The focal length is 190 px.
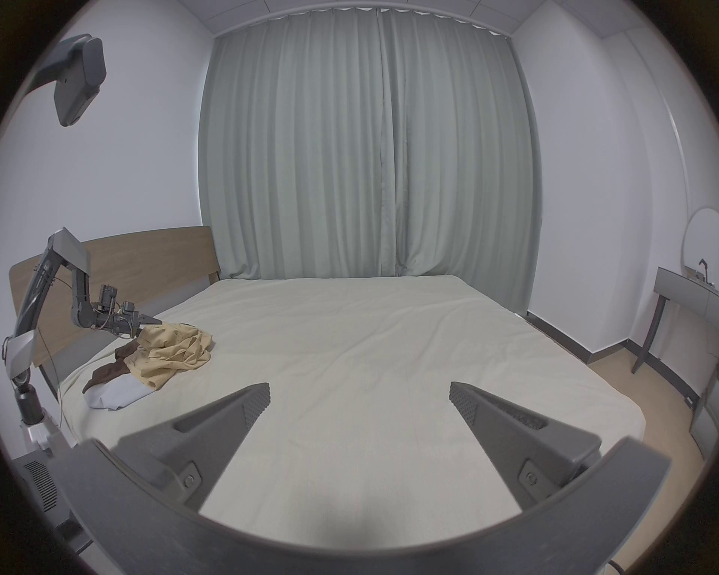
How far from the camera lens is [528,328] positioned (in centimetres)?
63.9

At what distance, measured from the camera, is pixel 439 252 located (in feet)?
4.47

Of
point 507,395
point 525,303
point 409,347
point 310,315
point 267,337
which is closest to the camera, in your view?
point 507,395

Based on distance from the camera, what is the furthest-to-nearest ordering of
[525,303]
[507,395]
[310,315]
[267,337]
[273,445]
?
1. [525,303]
2. [310,315]
3. [267,337]
4. [507,395]
5. [273,445]

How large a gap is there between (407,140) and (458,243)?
842 millimetres

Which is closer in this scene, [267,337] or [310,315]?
[267,337]

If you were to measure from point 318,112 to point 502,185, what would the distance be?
4.871ft

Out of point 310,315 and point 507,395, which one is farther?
point 310,315

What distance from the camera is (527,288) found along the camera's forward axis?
1384 mm

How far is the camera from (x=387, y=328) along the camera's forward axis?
0.72 meters

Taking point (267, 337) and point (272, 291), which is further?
point (272, 291)

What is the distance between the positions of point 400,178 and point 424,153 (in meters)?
0.27

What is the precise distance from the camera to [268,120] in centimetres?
109.7

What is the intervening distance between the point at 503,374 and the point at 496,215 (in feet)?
4.28

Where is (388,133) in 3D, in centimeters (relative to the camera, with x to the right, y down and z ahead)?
(20.4, -105.4, 109.6)

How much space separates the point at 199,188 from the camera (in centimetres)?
119.5

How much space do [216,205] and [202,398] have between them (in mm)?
1477

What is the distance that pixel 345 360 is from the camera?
542 millimetres

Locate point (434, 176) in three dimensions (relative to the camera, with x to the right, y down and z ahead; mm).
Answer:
(542, -794, 1206)

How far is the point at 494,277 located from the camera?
4.586 feet

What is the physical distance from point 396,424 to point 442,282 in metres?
1.11

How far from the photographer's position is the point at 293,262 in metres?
1.47

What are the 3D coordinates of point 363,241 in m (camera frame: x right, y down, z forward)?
(0.033, -0.347, 1.413)
